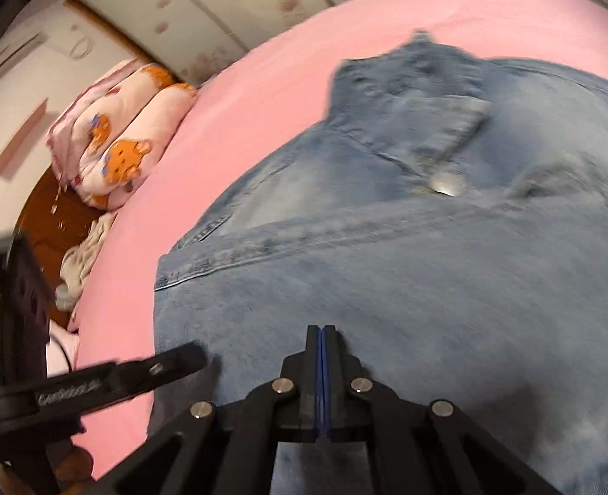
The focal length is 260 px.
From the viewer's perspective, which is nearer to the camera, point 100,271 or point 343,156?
point 343,156

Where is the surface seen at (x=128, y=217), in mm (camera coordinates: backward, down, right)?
(-732, -108, -590)

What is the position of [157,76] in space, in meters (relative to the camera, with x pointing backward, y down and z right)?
(-0.951, -0.860, -0.741)

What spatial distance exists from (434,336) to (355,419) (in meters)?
0.061

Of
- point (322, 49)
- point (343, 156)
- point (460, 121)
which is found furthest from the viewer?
point (322, 49)

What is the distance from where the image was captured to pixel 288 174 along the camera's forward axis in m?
0.231

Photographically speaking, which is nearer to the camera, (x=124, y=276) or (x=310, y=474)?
(x=310, y=474)

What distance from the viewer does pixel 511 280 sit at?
9.8 cm

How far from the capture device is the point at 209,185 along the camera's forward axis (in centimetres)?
37.3

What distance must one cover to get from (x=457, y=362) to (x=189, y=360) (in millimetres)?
163

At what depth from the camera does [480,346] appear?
0.304 ft

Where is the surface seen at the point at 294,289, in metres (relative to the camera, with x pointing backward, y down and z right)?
(-0.167, 0.027, -0.006)

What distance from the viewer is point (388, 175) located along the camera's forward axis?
0.170 metres

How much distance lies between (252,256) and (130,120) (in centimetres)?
109.9

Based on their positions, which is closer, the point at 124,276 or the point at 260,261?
the point at 260,261

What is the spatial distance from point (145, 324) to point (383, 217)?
33.8 cm

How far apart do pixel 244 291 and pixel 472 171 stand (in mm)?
181

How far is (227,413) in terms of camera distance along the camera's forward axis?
68 mm

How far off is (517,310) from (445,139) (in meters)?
0.121

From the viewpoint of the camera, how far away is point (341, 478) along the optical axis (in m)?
0.093

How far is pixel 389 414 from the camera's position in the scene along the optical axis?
6.3cm

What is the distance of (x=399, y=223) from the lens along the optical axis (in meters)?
0.146

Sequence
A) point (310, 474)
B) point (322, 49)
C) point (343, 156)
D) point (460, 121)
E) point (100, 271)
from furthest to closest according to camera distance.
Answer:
point (100, 271)
point (322, 49)
point (343, 156)
point (460, 121)
point (310, 474)
